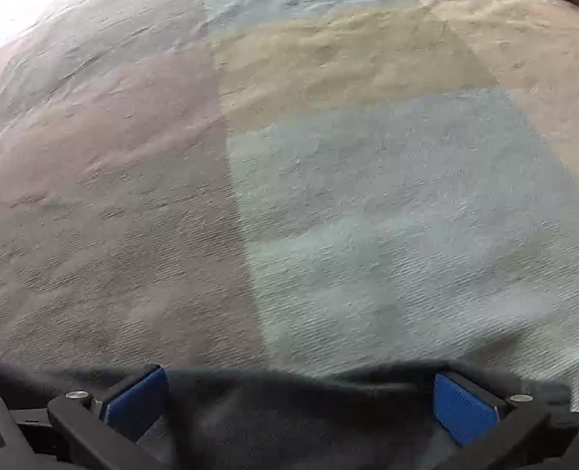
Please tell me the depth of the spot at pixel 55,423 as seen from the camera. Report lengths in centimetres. Roughly 7.6cm.
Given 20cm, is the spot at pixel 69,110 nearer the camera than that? No.
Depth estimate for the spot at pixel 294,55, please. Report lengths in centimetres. Roughly 28.1cm.
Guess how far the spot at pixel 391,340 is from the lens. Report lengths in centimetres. Roughly 16.1cm.
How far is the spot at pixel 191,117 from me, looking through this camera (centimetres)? Roughly 25.9cm.
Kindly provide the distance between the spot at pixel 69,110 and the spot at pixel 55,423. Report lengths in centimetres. Roughly 27.7cm.
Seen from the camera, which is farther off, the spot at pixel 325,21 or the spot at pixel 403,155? The spot at pixel 325,21.
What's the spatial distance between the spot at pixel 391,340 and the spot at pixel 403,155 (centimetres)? Roughly 10.0cm.
